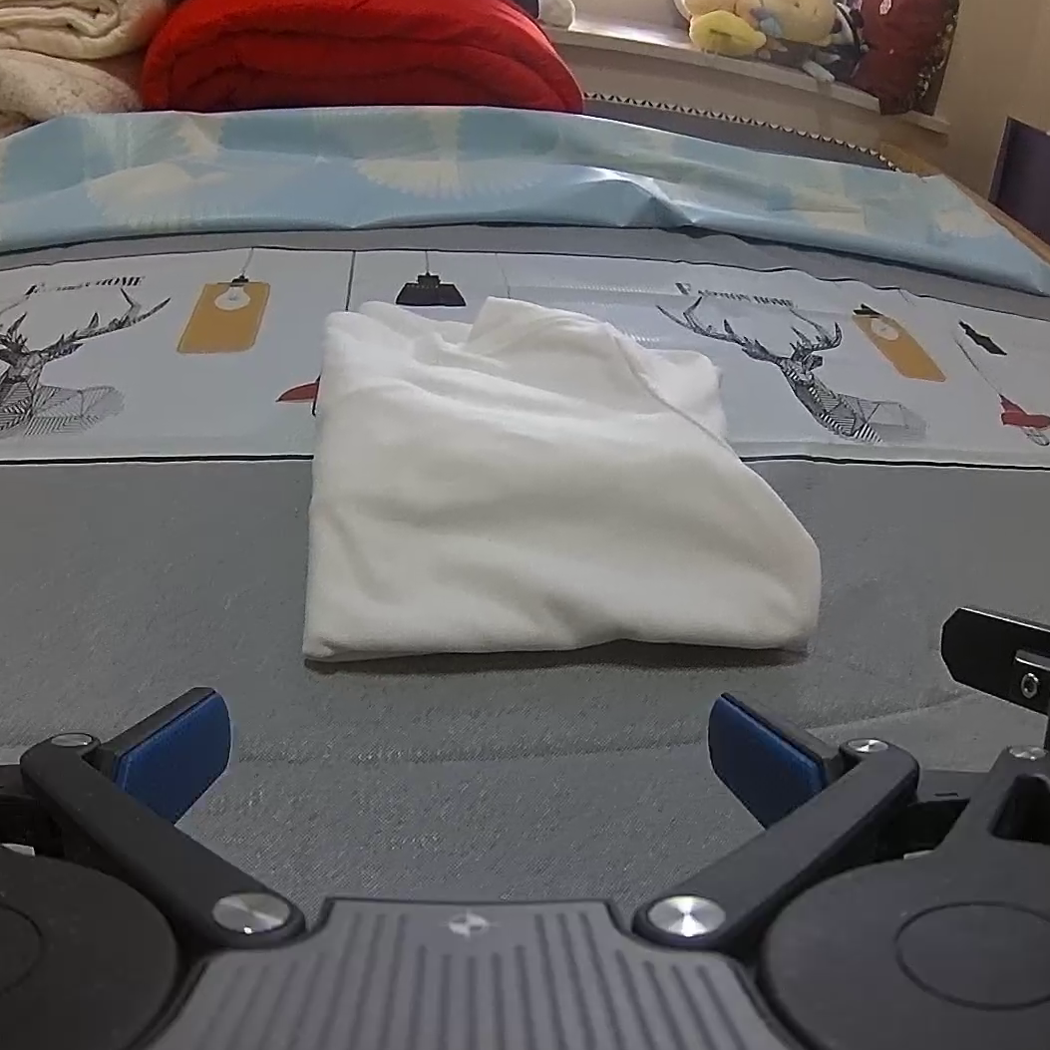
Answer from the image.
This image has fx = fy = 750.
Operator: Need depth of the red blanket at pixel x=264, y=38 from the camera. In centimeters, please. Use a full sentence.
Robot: In this image, the depth of the red blanket at pixel x=264, y=38 is roughly 74.8 centimeters.
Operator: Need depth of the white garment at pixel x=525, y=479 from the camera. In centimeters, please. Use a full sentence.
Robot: In this image, the depth of the white garment at pixel x=525, y=479 is roughly 36.5 centimeters.
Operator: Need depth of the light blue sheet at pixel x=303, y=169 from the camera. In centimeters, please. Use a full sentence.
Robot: In this image, the depth of the light blue sheet at pixel x=303, y=169 is roughly 76.8 centimeters.
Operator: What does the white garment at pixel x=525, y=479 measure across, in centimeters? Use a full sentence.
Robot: From the image, the width of the white garment at pixel x=525, y=479 is estimated at 22.6 centimeters.
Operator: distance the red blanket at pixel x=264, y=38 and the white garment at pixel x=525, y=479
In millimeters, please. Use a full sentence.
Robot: The Euclidean distance from the red blanket at pixel x=264, y=38 to the white garment at pixel x=525, y=479 measures 749 millimeters.
